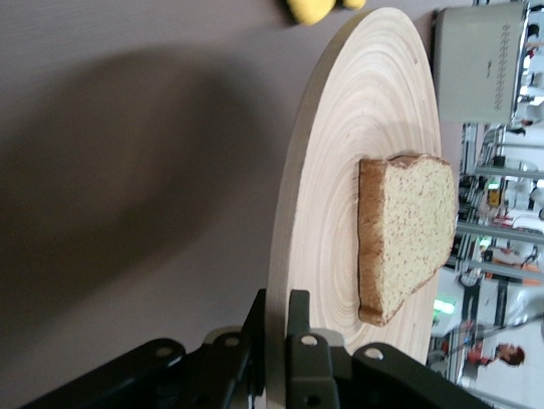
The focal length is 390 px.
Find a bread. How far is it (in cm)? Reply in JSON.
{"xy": [413, 237], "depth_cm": 28.5}
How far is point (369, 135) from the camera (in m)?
0.252
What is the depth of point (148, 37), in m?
0.210
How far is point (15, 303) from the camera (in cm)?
16.6
